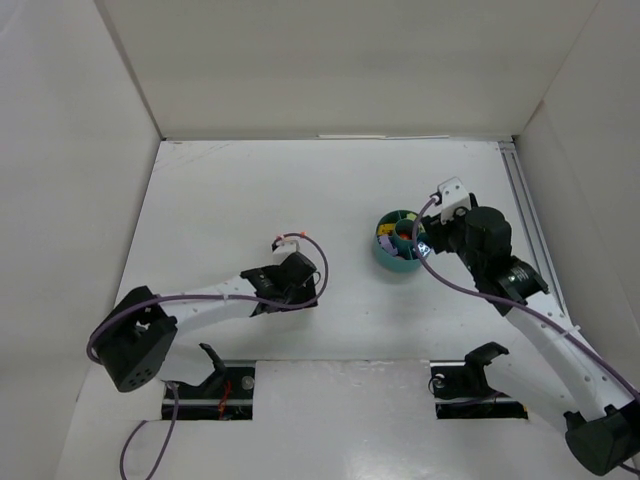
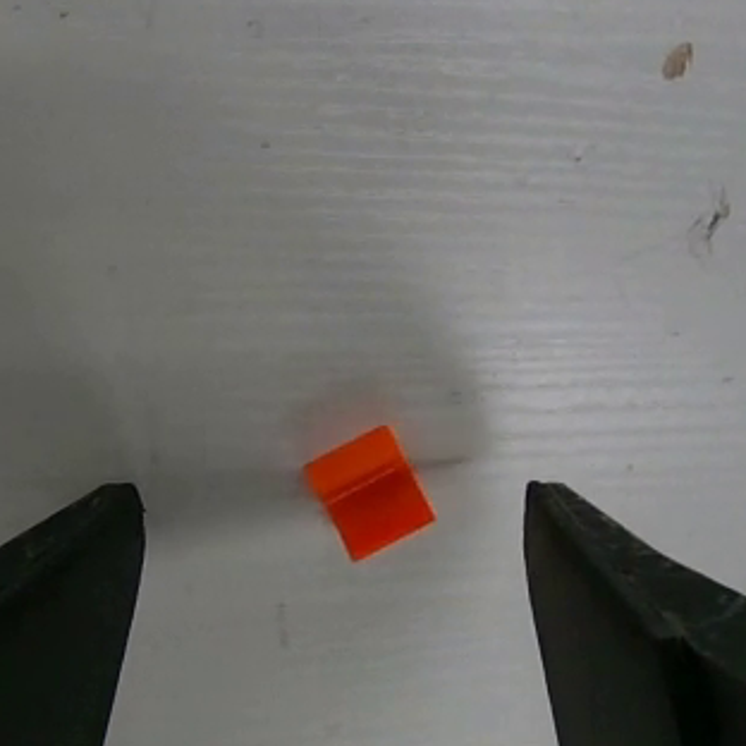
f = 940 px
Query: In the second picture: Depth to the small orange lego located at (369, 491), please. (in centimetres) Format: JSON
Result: {"estimate_cm": 16}
